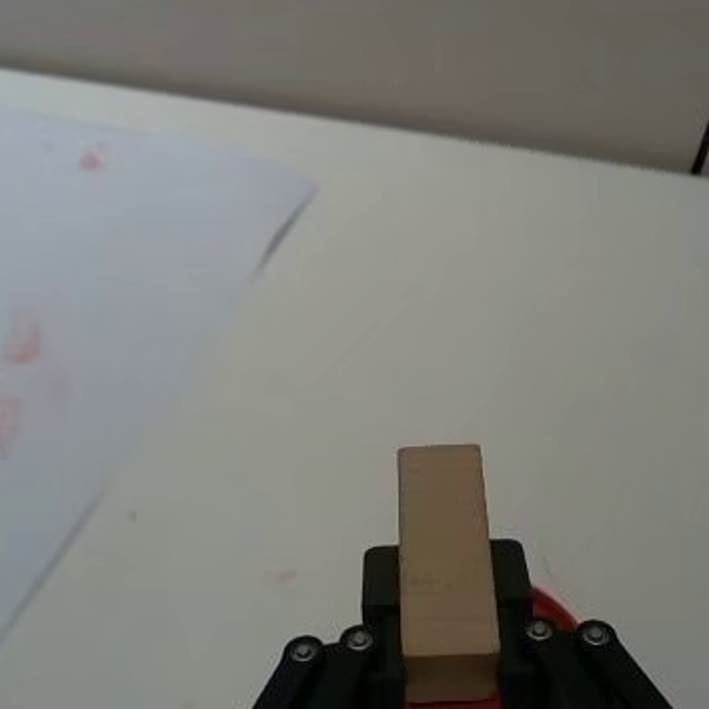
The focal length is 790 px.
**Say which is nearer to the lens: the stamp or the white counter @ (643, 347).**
The stamp.

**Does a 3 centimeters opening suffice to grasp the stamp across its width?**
Yes.

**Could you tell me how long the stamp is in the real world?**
5.2 centimeters.

